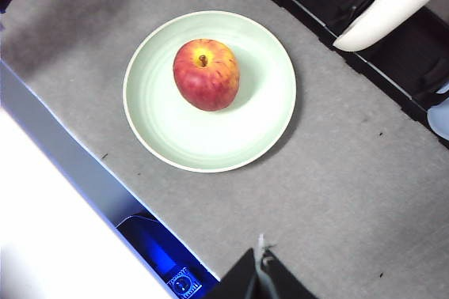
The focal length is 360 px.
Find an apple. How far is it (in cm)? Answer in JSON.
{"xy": [207, 75], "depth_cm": 36.6}
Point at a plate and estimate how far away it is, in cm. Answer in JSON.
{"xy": [253, 119], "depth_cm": 43.0}
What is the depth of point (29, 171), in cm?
41.4
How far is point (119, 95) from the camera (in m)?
0.438
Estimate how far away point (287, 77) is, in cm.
42.4
